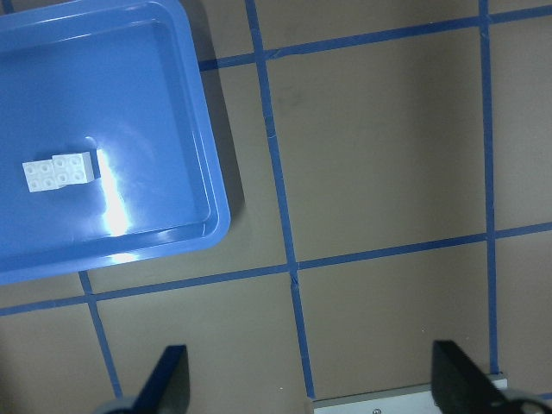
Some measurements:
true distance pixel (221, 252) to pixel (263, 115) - 165 millimetres
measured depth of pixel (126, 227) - 459 millimetres
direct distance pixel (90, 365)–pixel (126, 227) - 192 millimetres
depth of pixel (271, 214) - 462 millimetres
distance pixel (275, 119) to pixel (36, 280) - 339 millimetres
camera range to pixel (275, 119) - 437 millimetres
